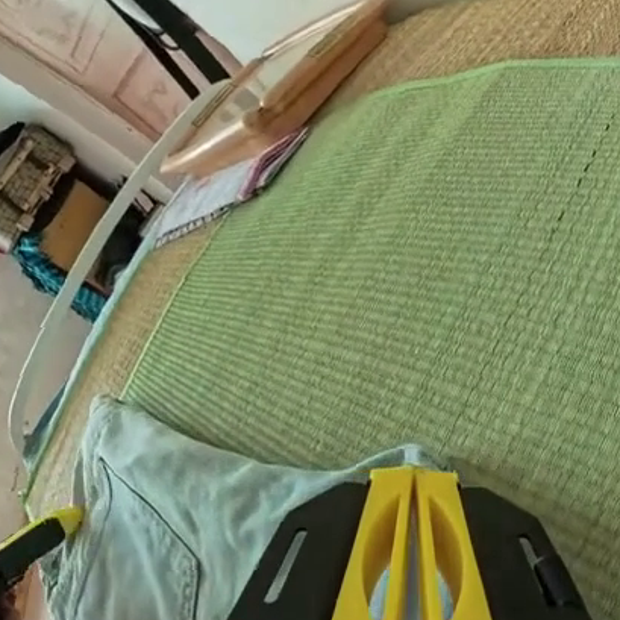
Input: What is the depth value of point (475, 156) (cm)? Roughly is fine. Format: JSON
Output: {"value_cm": 31}
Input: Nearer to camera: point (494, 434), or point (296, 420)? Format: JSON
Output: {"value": "point (494, 434)"}
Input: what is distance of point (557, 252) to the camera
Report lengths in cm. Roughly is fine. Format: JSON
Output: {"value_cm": 22}
